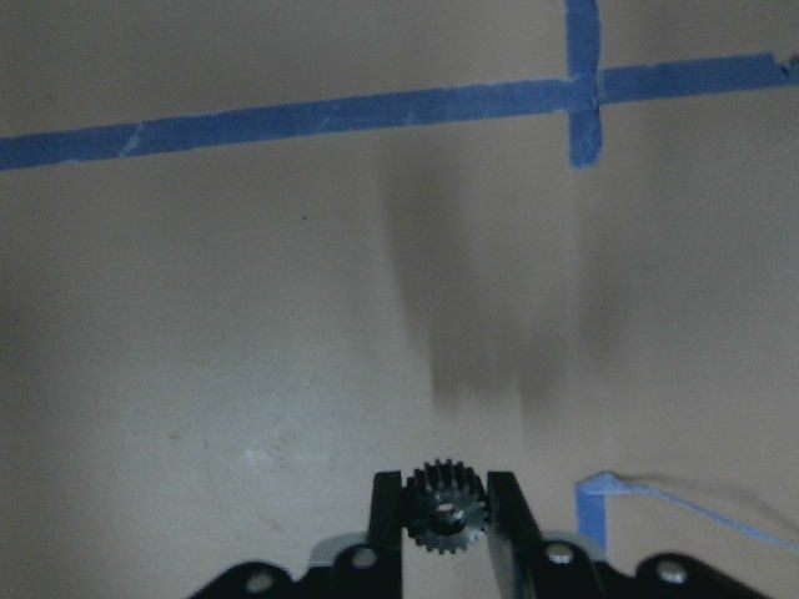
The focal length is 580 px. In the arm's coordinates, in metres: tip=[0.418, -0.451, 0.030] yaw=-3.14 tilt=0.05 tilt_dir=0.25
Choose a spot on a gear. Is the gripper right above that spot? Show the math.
Gear: pixel (447, 508)
Where the gripper would land: (444, 508)
Gap right in the image: about 0.001 m
Gap up in the image: about 0.005 m
Image right, in the arm's axes = (cos(yaw), sin(yaw)) = (cos(-3.14), sin(-3.14)) = (-1.000, -0.002)
Image up, in the arm's axes = (-sin(yaw), cos(yaw)) = (0.002, -1.000)
Move = gap right * image right + gap up * image up = 0.001 * (-1.000, -0.002) + 0.005 * (0.002, -1.000) = (-0.001, -0.005) m
Target = tip + move = (0.418, -0.451) + (-0.001, -0.005) = (0.417, -0.456) m
Distance to move = sqrt((-0.001)^2 + (-0.005)^2) = 0.005 m
Lined up (within 0.02 m)? 0.005 < 0.02, so yes
